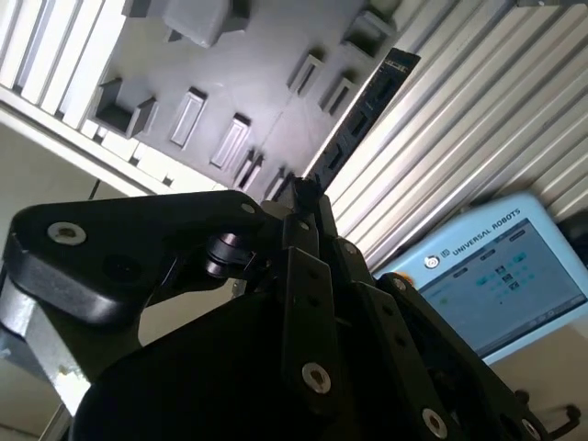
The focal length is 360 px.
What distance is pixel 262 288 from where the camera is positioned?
0.10 metres

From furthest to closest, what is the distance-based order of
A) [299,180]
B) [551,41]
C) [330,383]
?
[551,41] → [299,180] → [330,383]

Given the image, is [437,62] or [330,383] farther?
[437,62]

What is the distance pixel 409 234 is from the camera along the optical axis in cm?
42.6

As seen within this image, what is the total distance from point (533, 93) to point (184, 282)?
0.39m

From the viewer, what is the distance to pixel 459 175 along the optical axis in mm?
390

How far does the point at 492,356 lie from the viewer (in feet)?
1.58

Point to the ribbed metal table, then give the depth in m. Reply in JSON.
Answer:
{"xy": [478, 119], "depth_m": 0.362}

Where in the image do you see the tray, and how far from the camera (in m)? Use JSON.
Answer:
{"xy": [185, 63], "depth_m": 0.328}

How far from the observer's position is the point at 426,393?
0.229ft

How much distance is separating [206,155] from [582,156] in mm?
396

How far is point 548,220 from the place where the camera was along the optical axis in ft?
1.26

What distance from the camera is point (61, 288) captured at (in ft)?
0.21

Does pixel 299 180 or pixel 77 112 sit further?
pixel 77 112

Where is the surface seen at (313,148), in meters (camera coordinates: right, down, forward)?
(0.021, -0.072, 0.367)

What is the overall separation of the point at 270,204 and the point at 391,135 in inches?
10.80

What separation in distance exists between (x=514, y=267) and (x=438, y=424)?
422mm

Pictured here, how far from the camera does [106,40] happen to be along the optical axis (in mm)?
325

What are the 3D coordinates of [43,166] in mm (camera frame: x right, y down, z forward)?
(-265, -56, 383)
